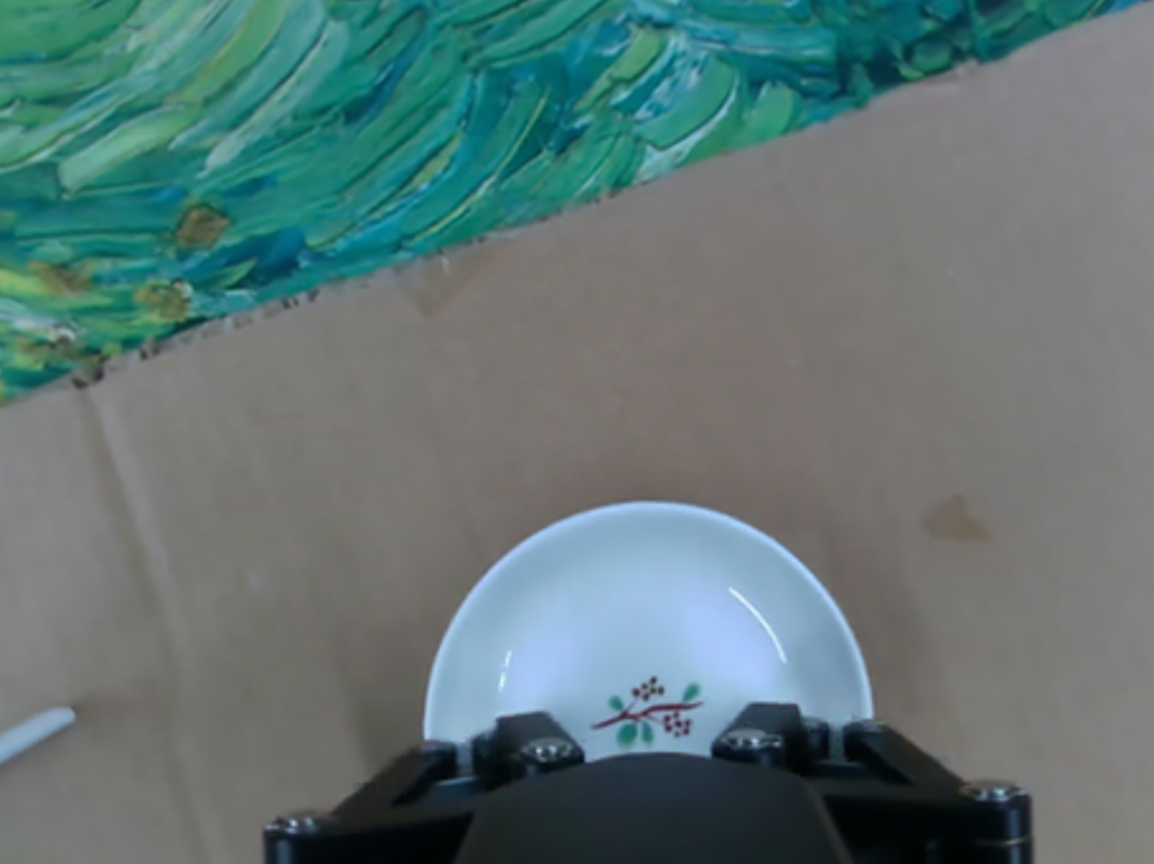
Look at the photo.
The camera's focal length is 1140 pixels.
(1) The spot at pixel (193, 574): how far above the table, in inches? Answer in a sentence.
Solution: Measured up from the table, the spot at pixel (193, 574) is at 0.0in.
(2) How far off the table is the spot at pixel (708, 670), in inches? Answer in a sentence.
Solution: Measured up from the table, the spot at pixel (708, 670) is at 1.7in.
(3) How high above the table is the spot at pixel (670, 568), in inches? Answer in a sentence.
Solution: Relative to the table, the height of the spot at pixel (670, 568) is 1.7in.
